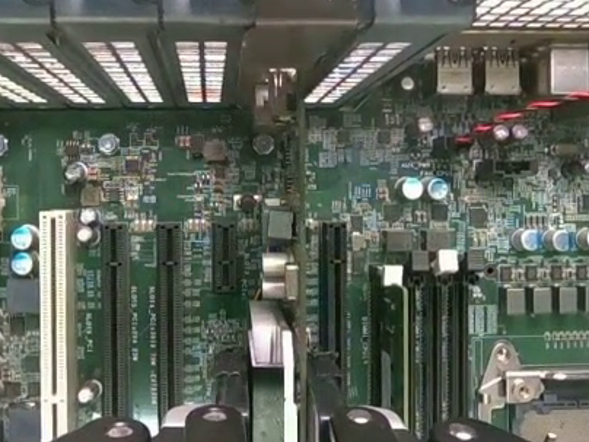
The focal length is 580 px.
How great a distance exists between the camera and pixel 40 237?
0.672 feet

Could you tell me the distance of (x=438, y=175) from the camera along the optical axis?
0.745ft

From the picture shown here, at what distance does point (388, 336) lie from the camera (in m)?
0.209

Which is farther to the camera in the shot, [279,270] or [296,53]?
[279,270]

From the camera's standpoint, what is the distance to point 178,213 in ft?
0.700

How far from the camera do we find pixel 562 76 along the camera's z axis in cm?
20.3

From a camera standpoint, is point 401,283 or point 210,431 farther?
point 401,283

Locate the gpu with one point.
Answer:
(273,358)

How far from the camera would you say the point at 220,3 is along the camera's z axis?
10.7cm

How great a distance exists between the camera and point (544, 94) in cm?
20.8

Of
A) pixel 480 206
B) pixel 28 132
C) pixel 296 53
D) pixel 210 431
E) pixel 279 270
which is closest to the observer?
pixel 210 431

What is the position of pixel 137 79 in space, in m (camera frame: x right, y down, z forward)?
(-0.045, -0.040, 0.158)

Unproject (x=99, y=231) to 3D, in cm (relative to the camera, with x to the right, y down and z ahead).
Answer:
(-7.2, 0.4, 20.7)

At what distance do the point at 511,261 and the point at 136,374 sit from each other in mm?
150

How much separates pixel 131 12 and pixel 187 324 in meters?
0.136

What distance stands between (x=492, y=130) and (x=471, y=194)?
26 mm

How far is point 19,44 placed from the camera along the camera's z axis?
116 millimetres
